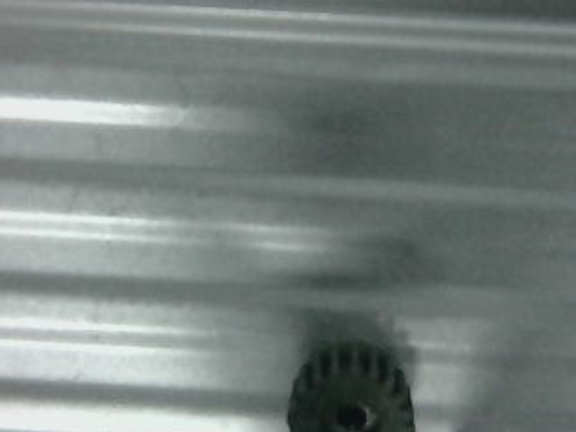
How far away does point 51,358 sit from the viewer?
0.512ft

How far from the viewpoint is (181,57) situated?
14.4 cm

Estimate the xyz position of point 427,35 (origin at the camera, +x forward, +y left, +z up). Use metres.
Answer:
(0.140, -0.023, 0.030)

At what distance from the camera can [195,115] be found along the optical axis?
14.6 centimetres

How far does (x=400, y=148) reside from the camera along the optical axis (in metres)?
0.144

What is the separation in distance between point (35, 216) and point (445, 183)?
0.072 meters

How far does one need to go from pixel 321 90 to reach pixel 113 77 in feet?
0.116

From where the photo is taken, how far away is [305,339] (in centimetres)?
15.2

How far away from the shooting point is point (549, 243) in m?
0.145

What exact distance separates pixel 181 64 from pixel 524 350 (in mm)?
78

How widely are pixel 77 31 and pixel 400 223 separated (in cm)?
6.4

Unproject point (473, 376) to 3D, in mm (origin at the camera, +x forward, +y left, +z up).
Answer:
(151, -33, -29)

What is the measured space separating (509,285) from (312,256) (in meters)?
0.035

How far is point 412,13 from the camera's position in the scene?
14.0 cm

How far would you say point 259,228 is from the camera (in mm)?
149

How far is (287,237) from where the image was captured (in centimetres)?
14.9

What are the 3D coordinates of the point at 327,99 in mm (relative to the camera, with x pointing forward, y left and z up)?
(143, -7, 20)

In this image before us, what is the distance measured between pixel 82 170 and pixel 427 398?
0.073 m
